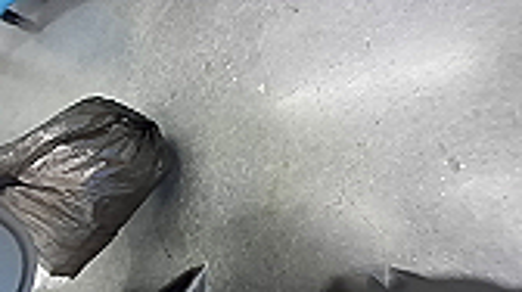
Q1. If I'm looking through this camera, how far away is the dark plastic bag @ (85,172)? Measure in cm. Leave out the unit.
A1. 47.7

